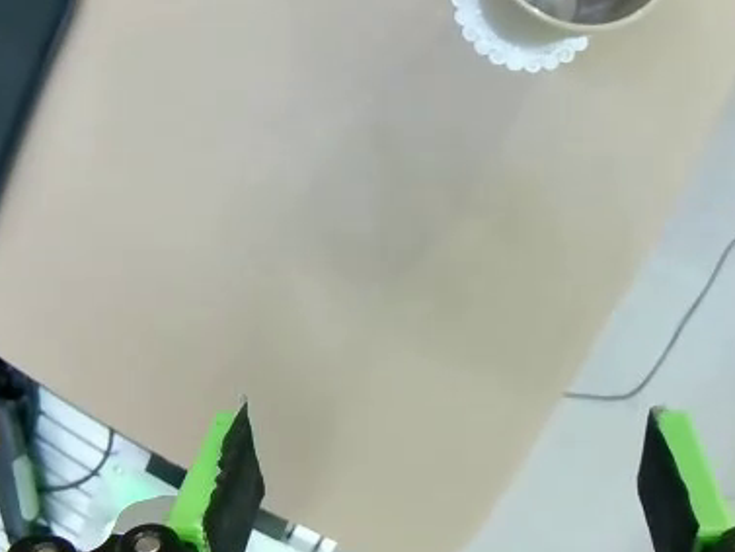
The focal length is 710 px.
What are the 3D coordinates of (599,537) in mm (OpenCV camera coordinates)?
(513, 602, 1469)

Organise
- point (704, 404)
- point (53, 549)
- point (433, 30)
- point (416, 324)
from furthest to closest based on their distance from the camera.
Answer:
point (704, 404) > point (416, 324) > point (433, 30) > point (53, 549)

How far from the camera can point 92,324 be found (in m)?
0.490

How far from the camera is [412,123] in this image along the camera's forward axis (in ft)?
1.462

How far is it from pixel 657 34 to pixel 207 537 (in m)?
0.433

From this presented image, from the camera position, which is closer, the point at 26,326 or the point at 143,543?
the point at 143,543

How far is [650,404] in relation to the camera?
4.577ft

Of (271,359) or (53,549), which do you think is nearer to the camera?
(53,549)

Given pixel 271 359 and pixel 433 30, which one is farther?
pixel 271 359

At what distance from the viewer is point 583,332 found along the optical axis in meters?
0.466

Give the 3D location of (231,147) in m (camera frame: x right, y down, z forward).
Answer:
(-0.091, -0.084, 0.457)

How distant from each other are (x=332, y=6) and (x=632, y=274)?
0.269m

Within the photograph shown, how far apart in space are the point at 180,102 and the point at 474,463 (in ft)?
1.062

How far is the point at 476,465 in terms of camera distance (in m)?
0.492

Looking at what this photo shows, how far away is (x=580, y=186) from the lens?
0.446 meters

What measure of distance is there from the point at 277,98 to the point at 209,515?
0.373 meters

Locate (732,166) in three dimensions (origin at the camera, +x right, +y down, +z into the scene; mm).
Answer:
(737, -217, 1286)

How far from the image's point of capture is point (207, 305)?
48.0cm

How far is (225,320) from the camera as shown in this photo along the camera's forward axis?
48.2cm

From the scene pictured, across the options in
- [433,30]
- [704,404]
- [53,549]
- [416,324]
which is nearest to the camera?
[53,549]

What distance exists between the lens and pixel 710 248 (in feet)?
4.338

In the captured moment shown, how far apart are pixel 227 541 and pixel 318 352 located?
1.198 feet

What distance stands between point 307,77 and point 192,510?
14.74 inches
